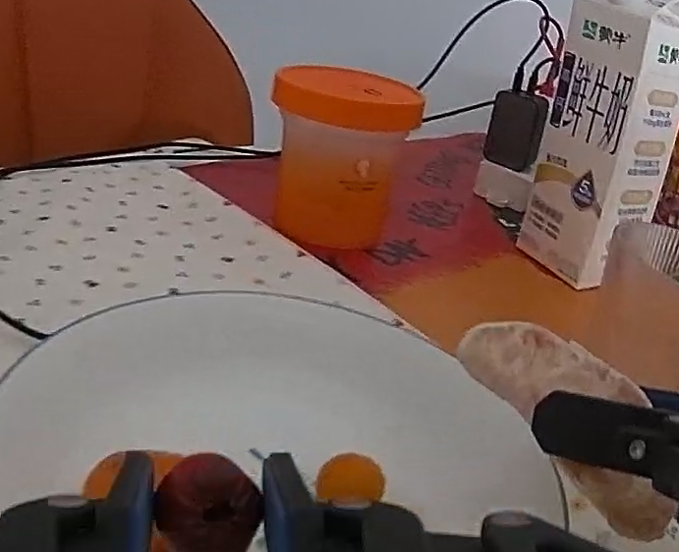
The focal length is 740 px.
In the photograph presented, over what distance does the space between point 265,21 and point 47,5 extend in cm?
51.2

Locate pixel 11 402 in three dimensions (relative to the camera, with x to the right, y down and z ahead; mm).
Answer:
(-115, 45, 238)

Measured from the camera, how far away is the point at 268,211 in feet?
1.75

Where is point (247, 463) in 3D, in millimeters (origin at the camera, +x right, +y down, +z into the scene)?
(-36, 74, 282)

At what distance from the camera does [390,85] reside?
50.5 cm

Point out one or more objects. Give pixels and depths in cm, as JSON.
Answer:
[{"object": "orange chair", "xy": [26, 65], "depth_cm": 70.6}, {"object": "segment", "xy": [546, 374], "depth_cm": 21.7}, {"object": "orange-lidded jar", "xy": [345, 153], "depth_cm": 46.8}, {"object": "dark red date-like fruit", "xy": [209, 507], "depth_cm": 13.0}, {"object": "milk carton", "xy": [610, 134], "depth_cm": 47.2}, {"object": "white plate", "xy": [222, 359], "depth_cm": 31.6}]

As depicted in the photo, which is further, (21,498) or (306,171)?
(306,171)

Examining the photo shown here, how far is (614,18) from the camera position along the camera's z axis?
45.3 cm

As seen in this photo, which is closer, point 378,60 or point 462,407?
point 462,407

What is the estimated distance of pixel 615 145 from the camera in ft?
1.54

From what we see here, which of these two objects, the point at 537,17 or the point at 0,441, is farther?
the point at 537,17

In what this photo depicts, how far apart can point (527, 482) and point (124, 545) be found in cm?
19.5

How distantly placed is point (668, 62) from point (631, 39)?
0.04 metres

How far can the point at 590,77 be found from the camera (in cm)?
47.9

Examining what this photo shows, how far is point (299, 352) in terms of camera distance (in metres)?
0.33

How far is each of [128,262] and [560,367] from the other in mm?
286

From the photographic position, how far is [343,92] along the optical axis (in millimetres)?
461

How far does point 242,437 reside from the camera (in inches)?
11.56
